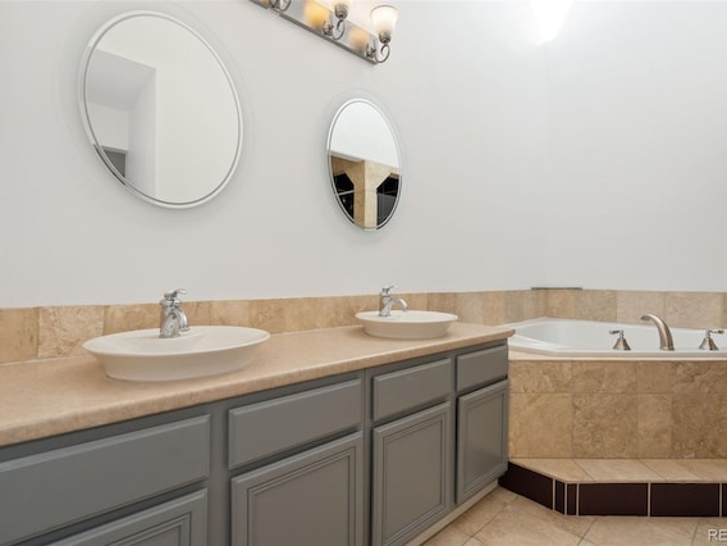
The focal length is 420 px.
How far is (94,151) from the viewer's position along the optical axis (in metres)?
1.31

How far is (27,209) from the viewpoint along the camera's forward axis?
1202 millimetres

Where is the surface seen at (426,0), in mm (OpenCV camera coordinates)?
(380, -1620, 2460)

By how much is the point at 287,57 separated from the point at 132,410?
1.52m

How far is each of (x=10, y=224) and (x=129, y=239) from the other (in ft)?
0.95

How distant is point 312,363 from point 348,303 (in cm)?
76

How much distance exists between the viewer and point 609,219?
313 cm

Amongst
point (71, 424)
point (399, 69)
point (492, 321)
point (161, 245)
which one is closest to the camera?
point (71, 424)

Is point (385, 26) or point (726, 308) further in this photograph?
point (726, 308)

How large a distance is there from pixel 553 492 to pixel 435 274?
1.25 m

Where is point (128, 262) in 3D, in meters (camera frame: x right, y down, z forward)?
(-0.75, -0.03, 1.37)

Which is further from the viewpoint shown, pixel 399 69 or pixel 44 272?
pixel 399 69

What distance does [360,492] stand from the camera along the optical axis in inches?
52.5

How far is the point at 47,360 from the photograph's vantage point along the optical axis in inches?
48.4

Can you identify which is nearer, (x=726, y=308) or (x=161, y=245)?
(x=161, y=245)

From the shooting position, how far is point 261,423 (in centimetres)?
109

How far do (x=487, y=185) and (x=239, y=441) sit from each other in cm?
242

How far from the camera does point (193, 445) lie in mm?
977

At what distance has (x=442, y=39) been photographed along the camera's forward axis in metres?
2.56

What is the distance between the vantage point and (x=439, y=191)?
8.37 feet

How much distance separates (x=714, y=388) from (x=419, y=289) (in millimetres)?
1558

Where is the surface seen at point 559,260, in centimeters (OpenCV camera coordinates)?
(160, -10, 331)

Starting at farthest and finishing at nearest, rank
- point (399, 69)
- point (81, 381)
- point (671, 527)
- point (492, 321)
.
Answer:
1. point (492, 321)
2. point (399, 69)
3. point (671, 527)
4. point (81, 381)
